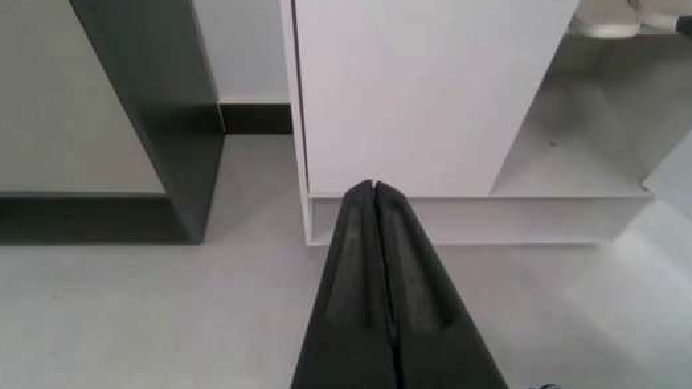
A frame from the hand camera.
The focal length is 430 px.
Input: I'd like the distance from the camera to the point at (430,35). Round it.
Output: 0.38 meters.
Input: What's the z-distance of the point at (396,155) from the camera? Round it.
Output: 0.50 meters.
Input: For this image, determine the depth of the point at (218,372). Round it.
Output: 0.55 meters.
